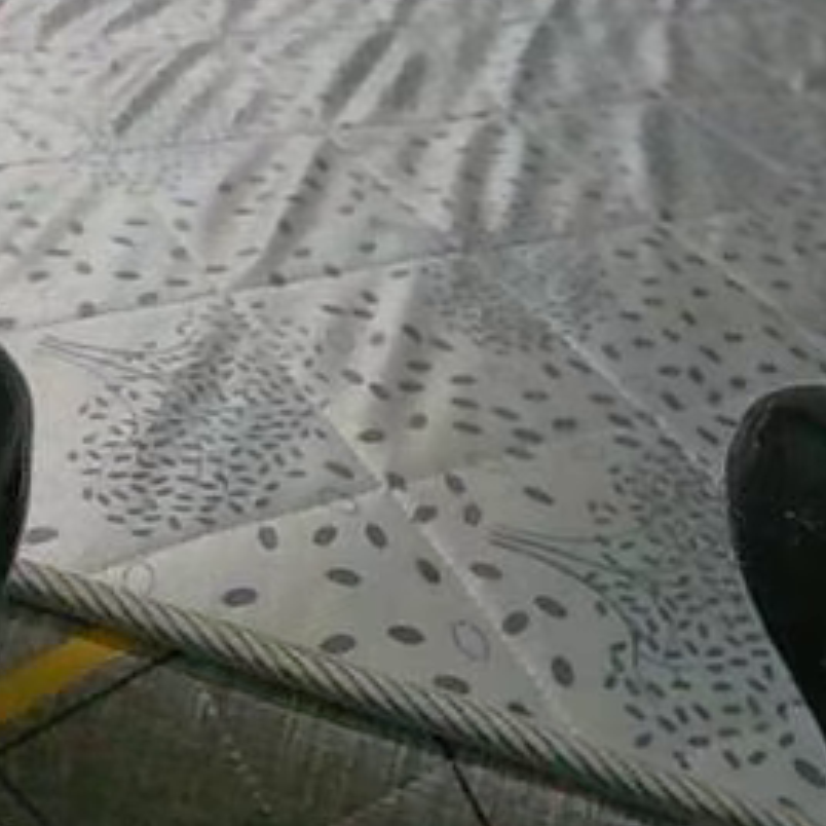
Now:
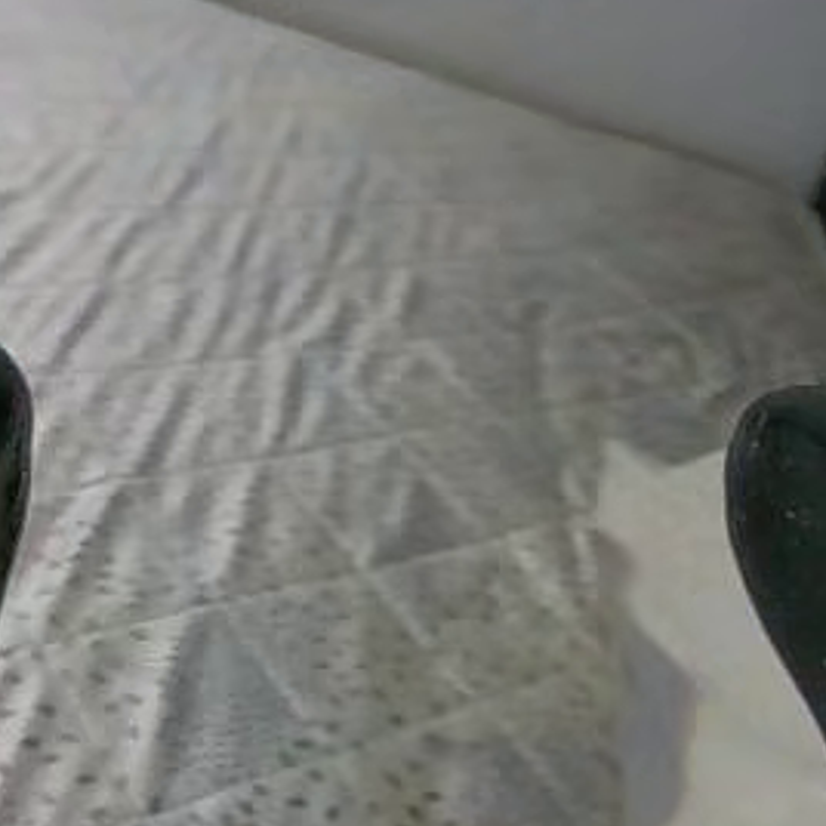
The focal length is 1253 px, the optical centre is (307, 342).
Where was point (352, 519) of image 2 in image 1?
[775, 57]
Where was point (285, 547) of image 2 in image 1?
[717, 69]
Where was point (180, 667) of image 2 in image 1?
[651, 133]
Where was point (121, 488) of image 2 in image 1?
[542, 25]
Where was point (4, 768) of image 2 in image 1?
[514, 181]
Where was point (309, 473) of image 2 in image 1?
[719, 26]
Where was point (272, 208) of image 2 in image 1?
out of view
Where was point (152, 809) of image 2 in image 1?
[664, 218]
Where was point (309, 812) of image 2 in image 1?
[818, 232]
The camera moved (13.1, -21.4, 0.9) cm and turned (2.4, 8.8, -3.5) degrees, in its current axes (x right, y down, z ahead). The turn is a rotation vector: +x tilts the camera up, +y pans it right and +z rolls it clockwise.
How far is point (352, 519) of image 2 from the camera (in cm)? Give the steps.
Match in image 1: (775, 57)
Lens distortion: small
With the camera's turn undone = (775, 57) rotated by (-2.4, -8.8, 3.5) degrees = (577, 145)
Parallax in y = 145 - 519 = -374 px
Pixels from centre = 145 - 342 = -197 px
Depth = (focal length * move down - pixels from centre * move ahead) / parallax = (1253 * (-21.4) - (-197) * 0.9) / (-374) = (-26814.2 - (-177.3)) / (-374) = -26636.9 / (-374) = 71.2 cm
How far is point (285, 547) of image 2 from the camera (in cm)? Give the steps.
Match in image 1: (717, 69)
Lens distortion: small
With the camera's turn undone = (717, 69) rotated by (-2.4, -8.8, 3.5) degrees = (524, 151)
Parallax in y = 151 - 547 = -396 px
Pixels from centre = 151 - 342 = -191 px
Depth = (focal length * move down - pixels from centre * move ahead) / parallax = (1253 * (-21.4) - (-191) * 0.9) / (-396) = (-26814.2 - (-171.9)) / (-396) = -26642.3 / (-396) = 67.3 cm
